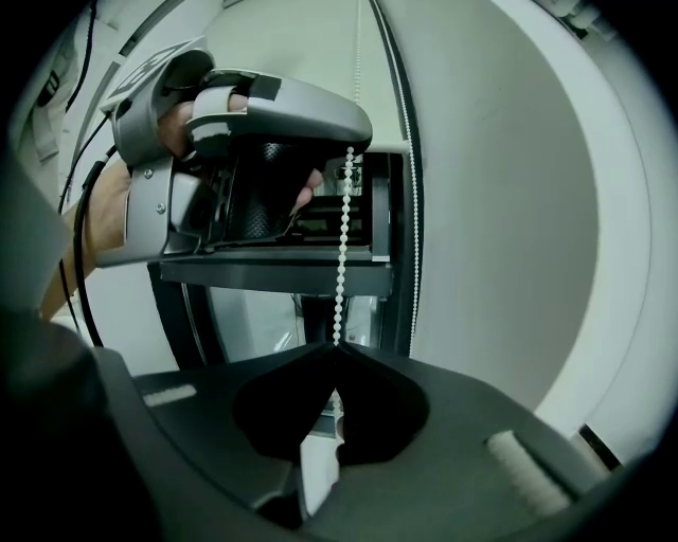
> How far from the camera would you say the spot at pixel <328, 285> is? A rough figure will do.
12 inches
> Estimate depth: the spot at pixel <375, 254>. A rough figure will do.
11 inches
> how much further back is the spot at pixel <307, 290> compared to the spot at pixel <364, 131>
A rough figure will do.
9 inches
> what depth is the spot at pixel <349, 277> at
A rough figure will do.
12 inches
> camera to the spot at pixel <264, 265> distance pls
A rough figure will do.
13 inches
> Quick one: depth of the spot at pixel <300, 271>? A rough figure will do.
12 inches
